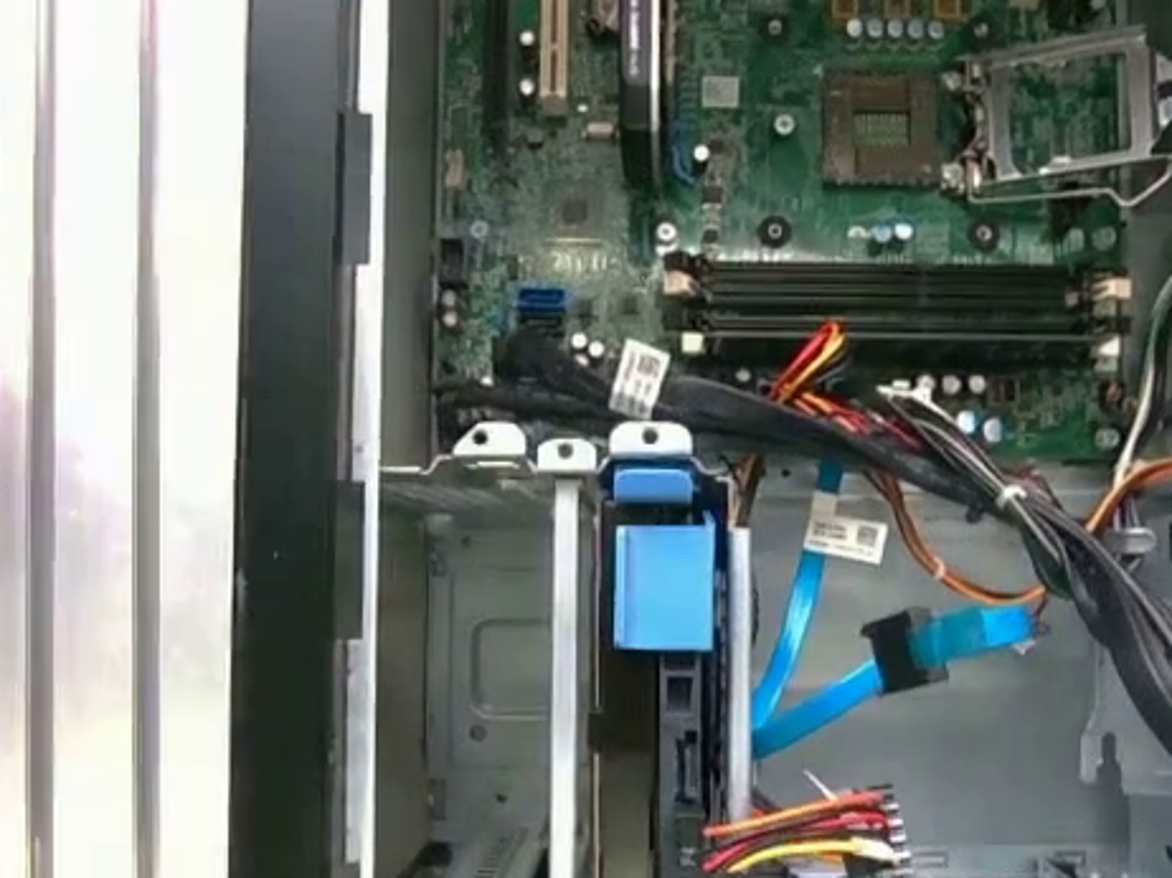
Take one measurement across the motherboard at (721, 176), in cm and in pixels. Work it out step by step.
Actual size ≈ 23.5 cm
Endpoints: (443, 169), (1113, 186)
Size in pixels = sqrt((1113 - 443)^2 + (186 - 169)^2) = 670 px
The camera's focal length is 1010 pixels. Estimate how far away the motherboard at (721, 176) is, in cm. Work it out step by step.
Depth = focal length * actual size / size in pixels = 1010 * 23.5 / 670 = 35.4 cm
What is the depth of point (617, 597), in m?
0.213
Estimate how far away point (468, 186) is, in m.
0.360
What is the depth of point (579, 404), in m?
0.295
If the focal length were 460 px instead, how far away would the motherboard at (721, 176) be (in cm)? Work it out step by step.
Depth = focal length * actual size / size in pixels = 460 * 23.5 / 670 = 16.1 cm
